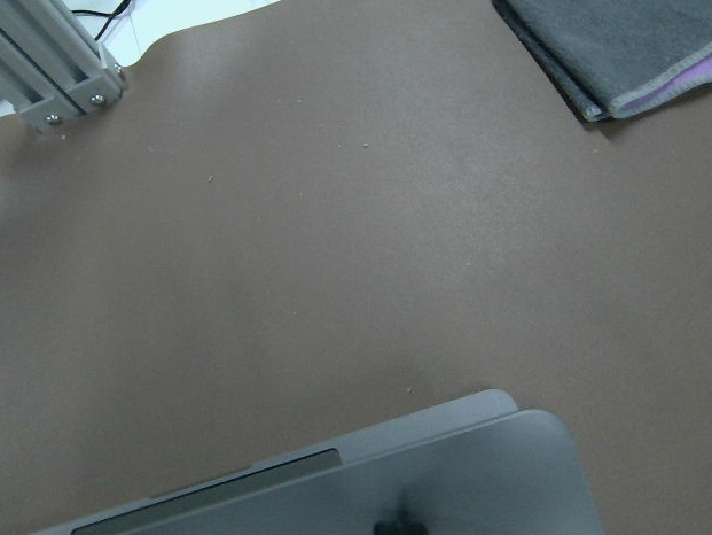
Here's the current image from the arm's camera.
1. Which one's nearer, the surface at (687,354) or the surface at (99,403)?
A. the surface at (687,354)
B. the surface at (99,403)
A.
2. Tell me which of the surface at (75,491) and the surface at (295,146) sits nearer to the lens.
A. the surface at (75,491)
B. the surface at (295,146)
A.
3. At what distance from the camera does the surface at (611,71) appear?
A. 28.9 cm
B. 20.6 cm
A.
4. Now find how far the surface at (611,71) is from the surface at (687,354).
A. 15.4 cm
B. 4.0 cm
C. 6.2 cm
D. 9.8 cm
A.
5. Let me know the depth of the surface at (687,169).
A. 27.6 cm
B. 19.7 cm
A.
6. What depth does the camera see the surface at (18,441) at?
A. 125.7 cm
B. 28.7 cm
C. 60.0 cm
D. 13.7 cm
B.
